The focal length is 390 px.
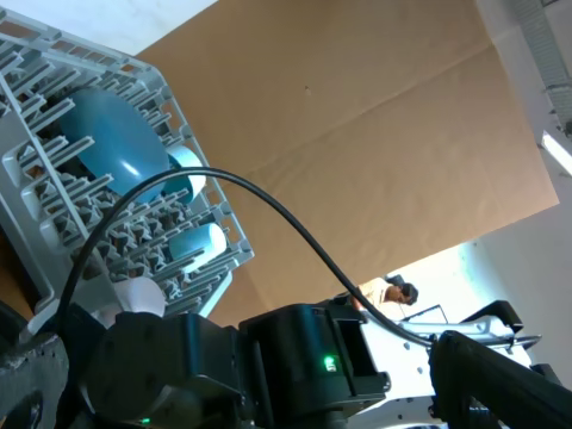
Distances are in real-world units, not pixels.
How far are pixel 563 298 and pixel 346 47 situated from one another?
3.718 metres

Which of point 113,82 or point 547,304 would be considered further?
point 547,304

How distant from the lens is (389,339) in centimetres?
30.2

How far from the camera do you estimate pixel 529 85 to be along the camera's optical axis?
3175 mm

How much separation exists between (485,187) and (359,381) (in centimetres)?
84.4

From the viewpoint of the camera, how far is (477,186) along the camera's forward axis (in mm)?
968

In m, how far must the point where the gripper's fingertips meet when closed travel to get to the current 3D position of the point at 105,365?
0.153

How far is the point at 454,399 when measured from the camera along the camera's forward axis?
9.1 cm

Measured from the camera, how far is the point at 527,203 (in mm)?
965

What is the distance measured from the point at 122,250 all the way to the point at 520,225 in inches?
146.84

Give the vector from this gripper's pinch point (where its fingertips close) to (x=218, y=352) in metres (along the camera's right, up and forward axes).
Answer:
(-0.028, -0.043, 0.119)

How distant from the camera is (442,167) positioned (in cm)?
96.5

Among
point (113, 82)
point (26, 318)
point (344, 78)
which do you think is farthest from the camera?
point (344, 78)

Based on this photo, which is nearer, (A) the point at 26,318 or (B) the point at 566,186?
(A) the point at 26,318

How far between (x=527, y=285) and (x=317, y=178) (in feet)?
11.200

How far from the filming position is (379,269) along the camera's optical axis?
3.423 ft

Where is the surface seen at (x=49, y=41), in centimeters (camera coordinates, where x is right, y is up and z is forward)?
(-31.8, 23.3, 48.9)

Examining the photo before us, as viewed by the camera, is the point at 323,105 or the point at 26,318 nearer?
the point at 26,318

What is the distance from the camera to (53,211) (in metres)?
0.390

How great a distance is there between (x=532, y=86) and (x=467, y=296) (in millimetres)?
1846

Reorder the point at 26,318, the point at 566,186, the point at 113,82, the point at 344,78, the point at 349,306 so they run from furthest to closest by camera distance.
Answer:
the point at 566,186 > the point at 344,78 > the point at 113,82 > the point at 26,318 > the point at 349,306

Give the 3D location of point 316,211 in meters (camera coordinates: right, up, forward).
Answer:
(0.076, 0.008, 1.024)

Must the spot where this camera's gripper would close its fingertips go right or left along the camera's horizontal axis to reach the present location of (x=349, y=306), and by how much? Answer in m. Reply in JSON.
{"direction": "right", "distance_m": 0.057}

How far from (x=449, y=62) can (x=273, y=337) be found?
858mm

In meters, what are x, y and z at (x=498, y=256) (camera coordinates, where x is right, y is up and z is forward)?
(1.876, -0.377, 3.605)

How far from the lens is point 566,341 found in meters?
3.697

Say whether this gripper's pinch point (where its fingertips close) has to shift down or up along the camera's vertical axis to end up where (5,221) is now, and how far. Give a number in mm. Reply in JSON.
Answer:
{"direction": "up", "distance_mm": 27}
